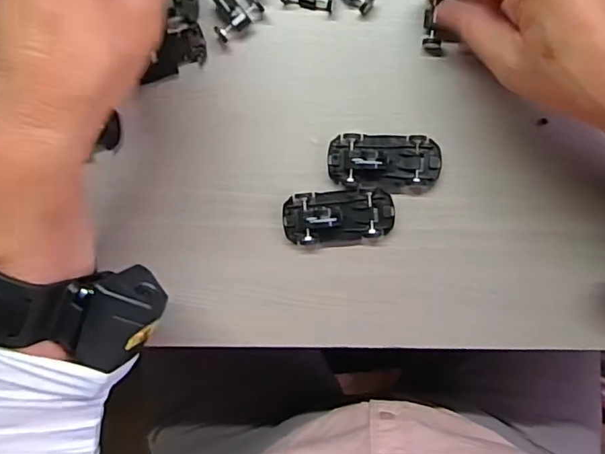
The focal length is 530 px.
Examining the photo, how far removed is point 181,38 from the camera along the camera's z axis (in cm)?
31.8

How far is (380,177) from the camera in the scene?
1.013ft

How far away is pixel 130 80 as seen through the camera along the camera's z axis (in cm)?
24.7

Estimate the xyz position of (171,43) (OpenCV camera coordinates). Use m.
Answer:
(-0.078, -0.109, 0.318)

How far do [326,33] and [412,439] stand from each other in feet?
0.891

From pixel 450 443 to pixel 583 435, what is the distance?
0.231 meters

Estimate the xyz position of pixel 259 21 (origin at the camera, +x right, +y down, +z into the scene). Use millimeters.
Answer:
(-26, -122, 314)

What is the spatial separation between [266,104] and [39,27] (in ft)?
0.436

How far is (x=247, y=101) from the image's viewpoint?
32.1 centimetres

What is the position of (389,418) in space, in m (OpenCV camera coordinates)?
(0.063, 0.138, 0.381)

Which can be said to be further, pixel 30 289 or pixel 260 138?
pixel 260 138

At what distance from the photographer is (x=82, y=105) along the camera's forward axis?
0.231m

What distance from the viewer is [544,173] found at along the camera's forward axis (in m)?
0.301

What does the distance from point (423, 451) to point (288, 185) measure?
0.198m

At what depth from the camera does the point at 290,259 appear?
1.055 feet

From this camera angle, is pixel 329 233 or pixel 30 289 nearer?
pixel 30 289

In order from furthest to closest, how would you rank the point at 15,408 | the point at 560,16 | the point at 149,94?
the point at 149,94
the point at 15,408
the point at 560,16

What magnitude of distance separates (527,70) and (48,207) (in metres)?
0.227

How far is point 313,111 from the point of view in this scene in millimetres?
316

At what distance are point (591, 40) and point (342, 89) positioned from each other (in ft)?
0.461

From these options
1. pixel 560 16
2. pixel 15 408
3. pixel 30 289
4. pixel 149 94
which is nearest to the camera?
pixel 560 16

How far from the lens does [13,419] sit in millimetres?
292
